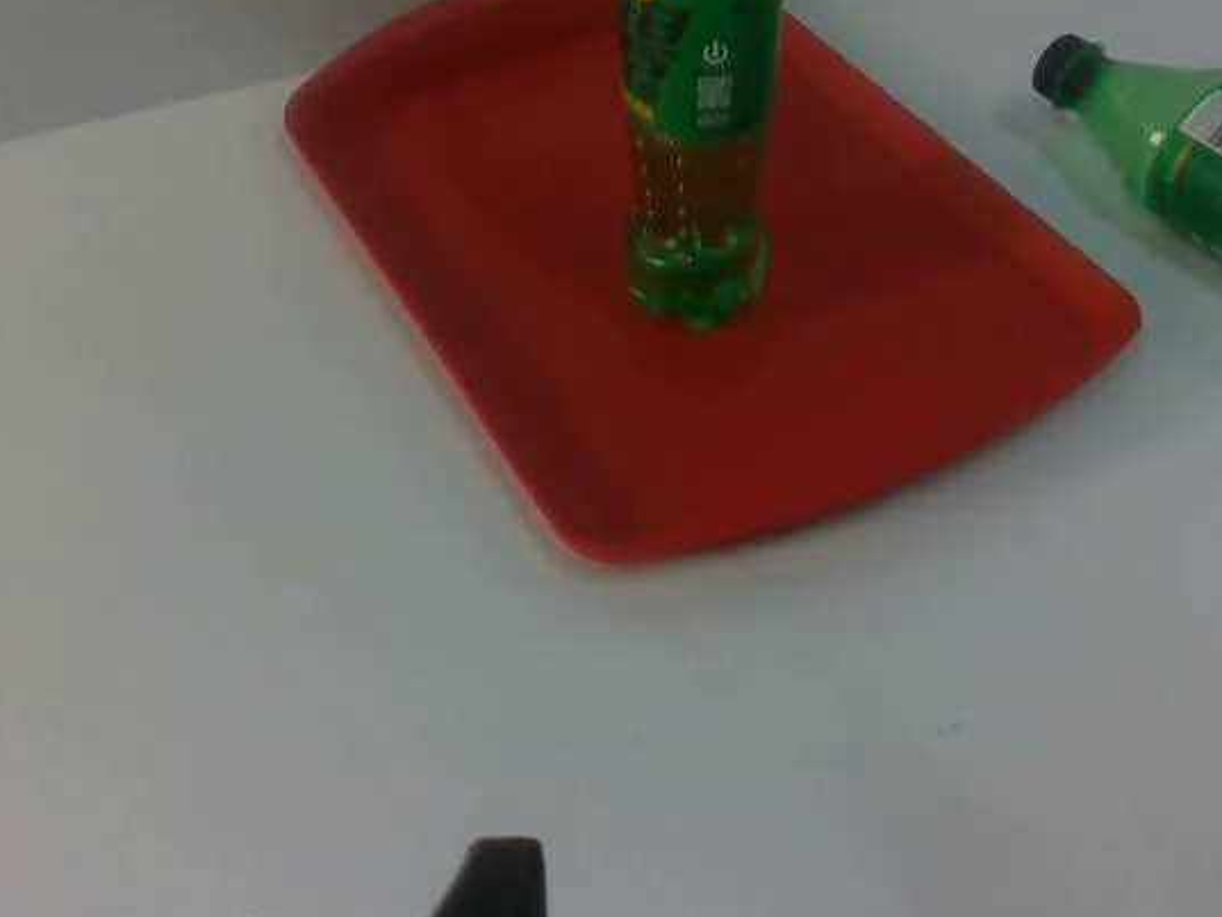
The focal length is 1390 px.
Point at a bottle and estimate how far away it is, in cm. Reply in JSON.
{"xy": [702, 35], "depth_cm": 47.1}
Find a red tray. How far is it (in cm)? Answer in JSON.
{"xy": [925, 319], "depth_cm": 57.5}
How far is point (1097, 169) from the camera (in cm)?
63.6
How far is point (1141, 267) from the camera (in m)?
0.592
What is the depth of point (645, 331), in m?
0.581
